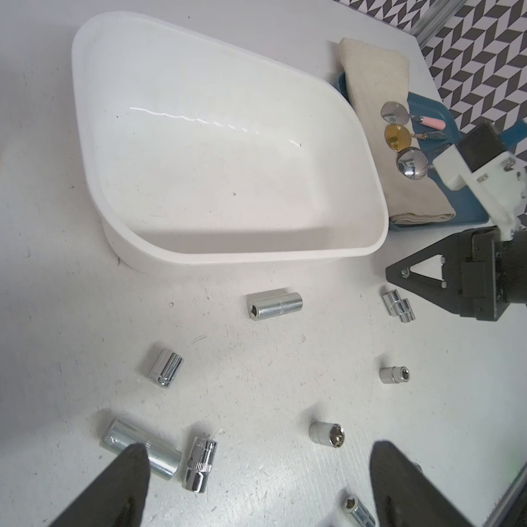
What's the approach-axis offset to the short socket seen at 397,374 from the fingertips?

Approximately 15.5 cm.

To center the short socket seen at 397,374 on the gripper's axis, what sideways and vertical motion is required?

15.5 cm right, 12.2 cm down.

